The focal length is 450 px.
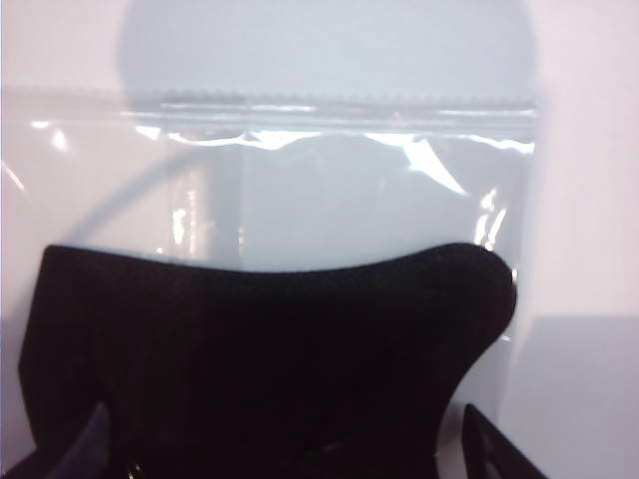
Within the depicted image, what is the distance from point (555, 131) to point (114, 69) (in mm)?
85

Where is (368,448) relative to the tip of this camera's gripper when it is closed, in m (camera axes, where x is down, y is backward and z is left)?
(0.007, -0.001, -0.018)

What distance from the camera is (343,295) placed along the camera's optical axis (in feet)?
0.302

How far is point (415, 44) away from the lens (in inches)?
3.38

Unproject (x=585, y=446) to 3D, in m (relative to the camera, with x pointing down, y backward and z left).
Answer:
(0.046, -0.100, -0.057)

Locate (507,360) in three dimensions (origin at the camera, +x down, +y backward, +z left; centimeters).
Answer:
(2.6, -9.6, -3.9)

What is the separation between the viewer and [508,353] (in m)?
0.096

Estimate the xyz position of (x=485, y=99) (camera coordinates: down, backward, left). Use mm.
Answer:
(-27, -88, -31)

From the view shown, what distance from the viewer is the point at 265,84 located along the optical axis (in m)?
0.086

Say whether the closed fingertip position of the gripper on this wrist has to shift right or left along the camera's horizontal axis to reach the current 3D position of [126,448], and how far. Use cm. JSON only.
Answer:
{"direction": "left", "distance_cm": 3.0}

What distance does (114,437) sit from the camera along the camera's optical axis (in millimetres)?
83

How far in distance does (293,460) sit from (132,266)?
0.172ft

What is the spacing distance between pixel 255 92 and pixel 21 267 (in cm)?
5.9

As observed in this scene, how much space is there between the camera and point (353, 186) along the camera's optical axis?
0.091 m

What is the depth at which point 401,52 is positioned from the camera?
0.086 meters

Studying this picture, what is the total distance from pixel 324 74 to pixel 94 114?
44mm

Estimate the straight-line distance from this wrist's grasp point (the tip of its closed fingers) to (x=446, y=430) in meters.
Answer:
0.035

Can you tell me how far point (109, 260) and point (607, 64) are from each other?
0.344 feet

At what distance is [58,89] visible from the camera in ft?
0.278

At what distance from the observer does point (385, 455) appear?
0.317 ft
